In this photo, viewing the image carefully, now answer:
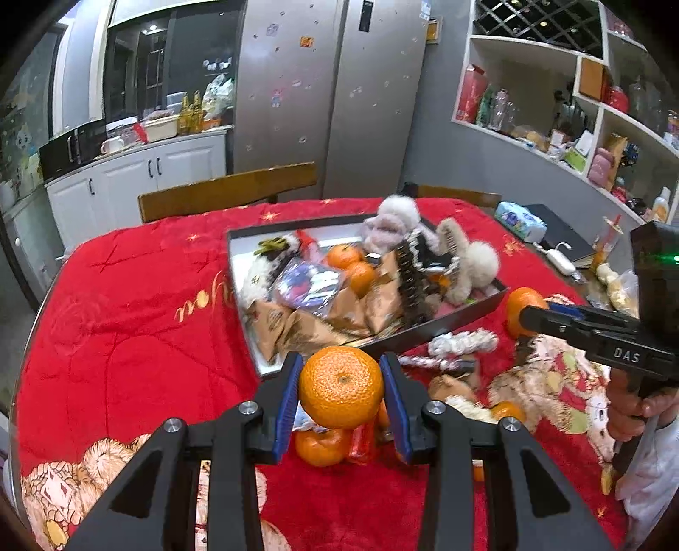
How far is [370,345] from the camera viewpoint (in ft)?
0.672

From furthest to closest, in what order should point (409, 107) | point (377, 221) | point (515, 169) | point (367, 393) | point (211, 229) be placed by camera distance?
point (409, 107) → point (515, 169) → point (211, 229) → point (377, 221) → point (367, 393)

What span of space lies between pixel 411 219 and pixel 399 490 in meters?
0.302

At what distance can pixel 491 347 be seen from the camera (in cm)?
22.3

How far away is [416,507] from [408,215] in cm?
31.8

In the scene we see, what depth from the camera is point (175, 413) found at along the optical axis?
0.165 metres

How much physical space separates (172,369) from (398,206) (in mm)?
316

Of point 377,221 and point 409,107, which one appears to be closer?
point 377,221

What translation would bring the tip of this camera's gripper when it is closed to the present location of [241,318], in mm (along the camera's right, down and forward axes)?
(-82, -11, 74)

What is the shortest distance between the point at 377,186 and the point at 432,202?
872 mm

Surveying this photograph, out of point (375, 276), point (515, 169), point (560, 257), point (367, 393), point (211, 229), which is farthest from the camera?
point (515, 169)

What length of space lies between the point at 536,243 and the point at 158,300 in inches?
30.94

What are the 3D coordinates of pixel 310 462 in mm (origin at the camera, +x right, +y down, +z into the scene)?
(-21, 119, 151)

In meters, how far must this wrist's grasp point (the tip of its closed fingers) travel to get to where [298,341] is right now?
0.080

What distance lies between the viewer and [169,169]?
3.792ft

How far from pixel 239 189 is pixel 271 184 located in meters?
0.092

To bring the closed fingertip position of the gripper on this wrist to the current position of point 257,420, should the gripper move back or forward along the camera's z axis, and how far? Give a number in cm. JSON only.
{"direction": "back", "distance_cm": 5.7}

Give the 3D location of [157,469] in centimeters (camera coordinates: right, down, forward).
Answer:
(-5.3, 5.2, 4.7)

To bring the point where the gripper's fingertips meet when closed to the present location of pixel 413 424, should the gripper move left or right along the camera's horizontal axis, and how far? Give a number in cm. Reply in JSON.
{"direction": "right", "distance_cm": 2.3}

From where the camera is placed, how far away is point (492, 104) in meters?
0.805

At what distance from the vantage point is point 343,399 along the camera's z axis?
0.315 feet

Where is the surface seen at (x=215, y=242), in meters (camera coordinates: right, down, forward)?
(-0.184, -0.071, 0.348)

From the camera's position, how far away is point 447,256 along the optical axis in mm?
287

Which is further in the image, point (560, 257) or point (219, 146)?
point (219, 146)

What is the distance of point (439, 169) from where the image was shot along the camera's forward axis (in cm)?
116.2

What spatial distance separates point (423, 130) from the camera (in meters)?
1.163

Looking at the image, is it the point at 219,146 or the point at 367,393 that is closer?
the point at 367,393
